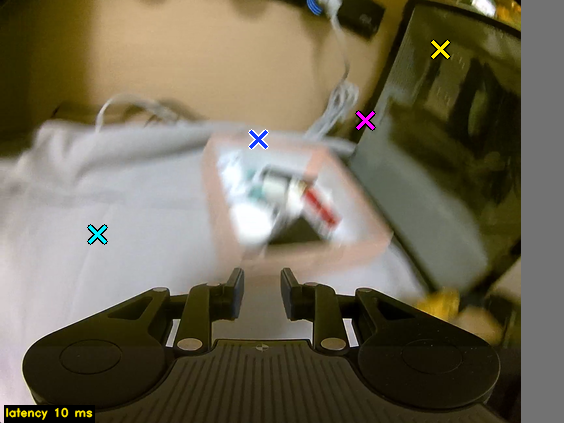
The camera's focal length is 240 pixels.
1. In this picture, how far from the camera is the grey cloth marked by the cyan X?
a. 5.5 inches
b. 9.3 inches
b.
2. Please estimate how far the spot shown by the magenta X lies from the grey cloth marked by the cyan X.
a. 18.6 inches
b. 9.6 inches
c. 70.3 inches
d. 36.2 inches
a.
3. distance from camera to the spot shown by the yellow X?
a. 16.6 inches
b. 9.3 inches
b.
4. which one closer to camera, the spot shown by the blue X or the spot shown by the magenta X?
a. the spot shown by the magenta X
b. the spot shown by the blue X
b.
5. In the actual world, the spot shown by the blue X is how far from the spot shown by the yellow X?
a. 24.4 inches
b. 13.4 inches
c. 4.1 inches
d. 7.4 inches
b.
